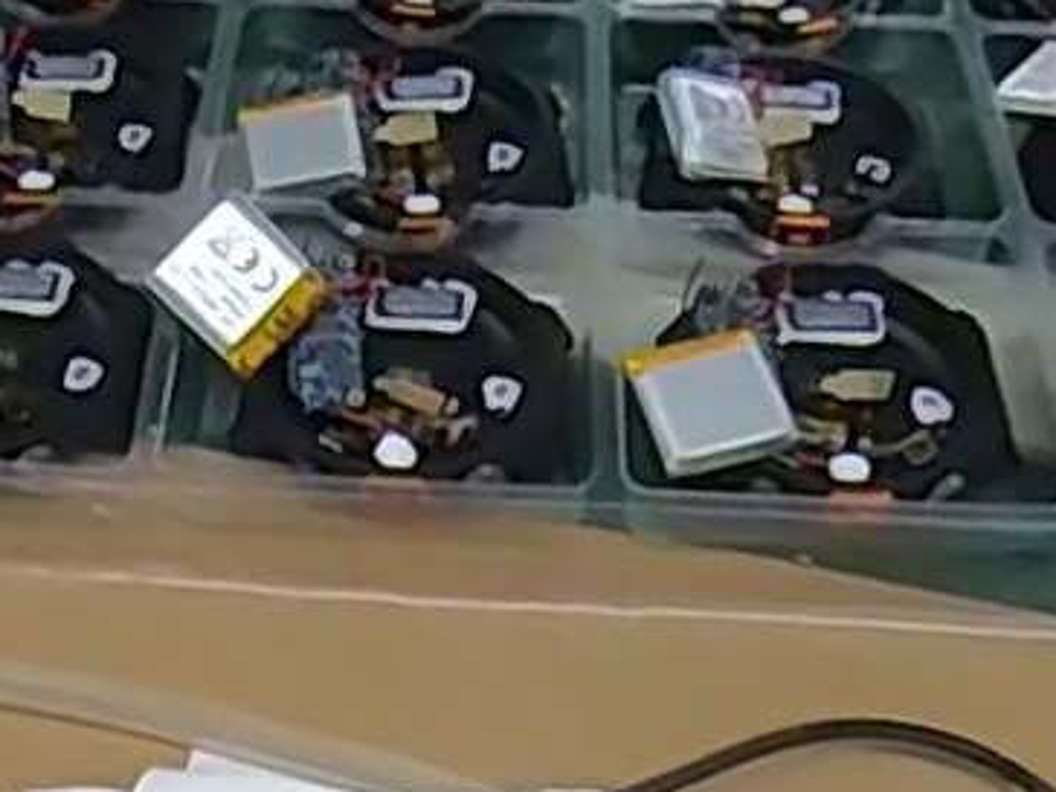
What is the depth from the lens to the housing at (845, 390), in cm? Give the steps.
Opposite edges: (634, 392), (1006, 409)
Real size parallel to the image plane ≈ 6.0 cm
Size in the image = √((1006 − 634)² + (409 − 392)²) = 372 px
Focal length ≈ 1740 px
Depth = focal length × real size / size in the image = 1740 × 6.0 / 372 = 28.1 cm
